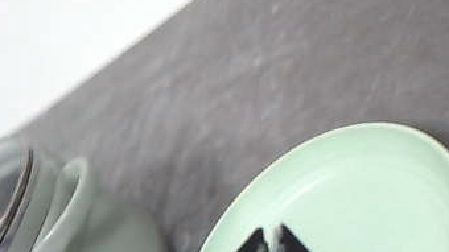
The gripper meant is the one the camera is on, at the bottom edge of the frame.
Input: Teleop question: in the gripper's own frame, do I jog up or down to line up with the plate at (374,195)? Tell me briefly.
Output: Move the gripper down.
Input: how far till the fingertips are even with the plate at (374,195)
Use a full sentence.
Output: For the fingertips to be even with the plate at (374,195), the arm must advance 19.8 cm.
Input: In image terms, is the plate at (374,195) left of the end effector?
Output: No.
